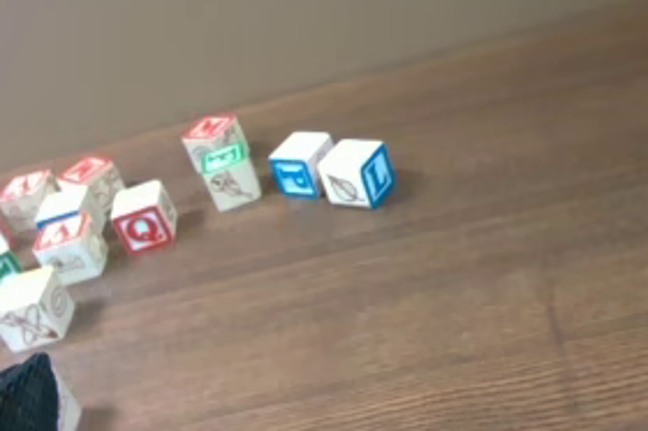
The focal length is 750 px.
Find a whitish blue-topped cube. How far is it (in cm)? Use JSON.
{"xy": [304, 149], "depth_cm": 47.2}
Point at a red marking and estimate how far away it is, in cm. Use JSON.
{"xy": [211, 126], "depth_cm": 53.6}
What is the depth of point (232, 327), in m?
0.386
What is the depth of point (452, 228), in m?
0.413
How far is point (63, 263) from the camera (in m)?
0.449
